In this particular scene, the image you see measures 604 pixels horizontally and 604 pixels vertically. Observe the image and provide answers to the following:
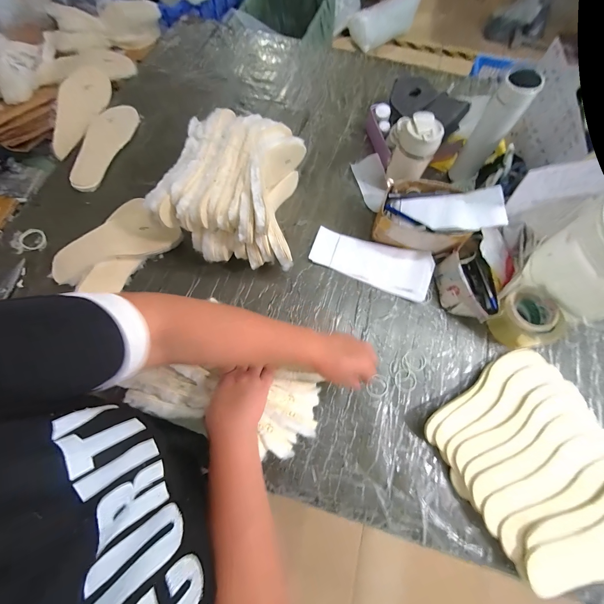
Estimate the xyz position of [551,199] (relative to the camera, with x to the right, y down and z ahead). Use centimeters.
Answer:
(47.3, -19.6, 48.6)

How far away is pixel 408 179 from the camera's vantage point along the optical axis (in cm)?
59.0

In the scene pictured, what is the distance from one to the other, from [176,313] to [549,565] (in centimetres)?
64.0

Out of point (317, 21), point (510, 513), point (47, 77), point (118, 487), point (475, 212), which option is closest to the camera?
point (118, 487)

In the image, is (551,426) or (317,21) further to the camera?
(317,21)

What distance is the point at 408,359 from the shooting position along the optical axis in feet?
1.693

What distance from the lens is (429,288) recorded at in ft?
1.855

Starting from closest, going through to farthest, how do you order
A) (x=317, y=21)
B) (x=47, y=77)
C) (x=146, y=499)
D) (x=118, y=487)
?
(x=118, y=487)
(x=146, y=499)
(x=47, y=77)
(x=317, y=21)

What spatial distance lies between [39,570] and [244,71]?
106.8cm

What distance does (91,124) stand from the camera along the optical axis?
0.664 m

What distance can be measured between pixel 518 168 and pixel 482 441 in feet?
1.758

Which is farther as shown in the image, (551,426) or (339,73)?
(339,73)

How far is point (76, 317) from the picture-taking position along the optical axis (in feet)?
0.740

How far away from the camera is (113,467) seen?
20.4 centimetres

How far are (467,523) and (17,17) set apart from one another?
1.812 m

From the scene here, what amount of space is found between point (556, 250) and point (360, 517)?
0.593m

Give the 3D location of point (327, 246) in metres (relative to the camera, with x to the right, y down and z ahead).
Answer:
(0.060, -0.130, 0.595)

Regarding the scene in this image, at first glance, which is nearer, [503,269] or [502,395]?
[502,395]

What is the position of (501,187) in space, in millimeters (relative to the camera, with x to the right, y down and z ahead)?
(401, -230, 515)

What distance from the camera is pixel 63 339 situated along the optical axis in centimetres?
21.5

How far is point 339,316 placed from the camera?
1.791ft

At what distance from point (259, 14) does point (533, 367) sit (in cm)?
168.2

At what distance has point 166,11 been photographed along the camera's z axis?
86.7cm
